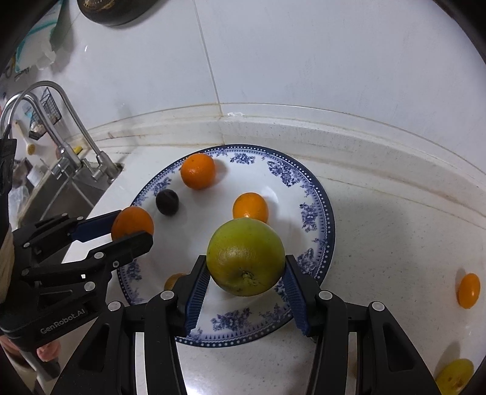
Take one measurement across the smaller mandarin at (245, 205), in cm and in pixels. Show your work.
Physical span ≈ 2.9 cm
Opposite edges: (233, 204), (268, 209)
Span in pixels = sqrt((268 - 233)^2 + (209 - 204)^2) = 35 px
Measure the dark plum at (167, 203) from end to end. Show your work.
Physical span ≈ 2.9 cm
Opposite edges: (167, 188), (167, 216)
Span in pixels = 216 - 188 = 28 px
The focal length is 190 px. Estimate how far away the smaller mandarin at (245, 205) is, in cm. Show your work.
Depth = focal length * physical span / span in pixels = 190 * 2.9 / 35 = 15.7 cm
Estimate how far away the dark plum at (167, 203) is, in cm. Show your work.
Depth = focal length * physical span / span in pixels = 190 * 2.9 / 28 = 19.7 cm
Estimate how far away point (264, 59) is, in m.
0.150
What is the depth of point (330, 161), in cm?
20.5
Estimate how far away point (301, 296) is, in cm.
7.9
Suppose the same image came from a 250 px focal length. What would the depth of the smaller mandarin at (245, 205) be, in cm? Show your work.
Depth = focal length * physical span / span in pixels = 250 * 2.9 / 35 = 20.7 cm
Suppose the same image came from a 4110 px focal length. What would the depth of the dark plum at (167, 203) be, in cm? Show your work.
Depth = focal length * physical span / span in pixels = 4110 * 2.9 / 28 = 425.7 cm
